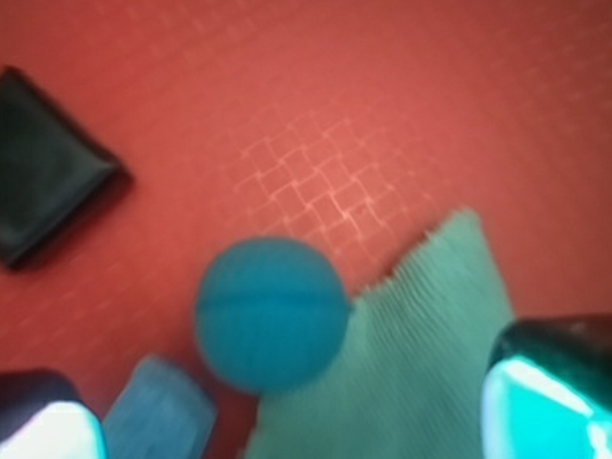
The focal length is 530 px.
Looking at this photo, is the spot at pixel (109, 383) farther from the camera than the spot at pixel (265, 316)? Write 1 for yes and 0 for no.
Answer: 1
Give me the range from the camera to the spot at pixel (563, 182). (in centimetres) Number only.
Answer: 16.9
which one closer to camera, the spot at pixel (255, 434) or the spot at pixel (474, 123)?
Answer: spot at pixel (255, 434)
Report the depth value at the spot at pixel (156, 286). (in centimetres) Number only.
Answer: 16.0
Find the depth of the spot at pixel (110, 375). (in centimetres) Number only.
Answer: 15.7
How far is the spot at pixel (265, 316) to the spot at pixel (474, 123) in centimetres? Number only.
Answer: 9.7
